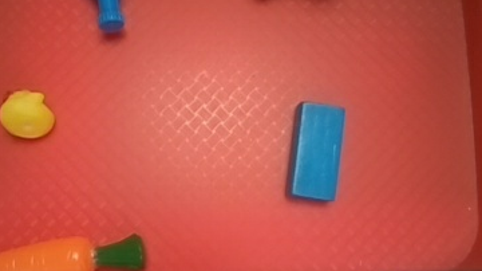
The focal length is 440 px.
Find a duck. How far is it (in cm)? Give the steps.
Pixel: (27, 114)
Edges: (27, 90), (27, 138)
Size in pixels = 138 − 90 = 48 px
Physical size ≈ 3.1 cm
Depth = focal length × physical size ÷ size in pixels = 440 × 3.1 ÷ 48 = 28.4 cm
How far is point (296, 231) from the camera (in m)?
0.29
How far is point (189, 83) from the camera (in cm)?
30.0
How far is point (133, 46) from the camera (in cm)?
30.2
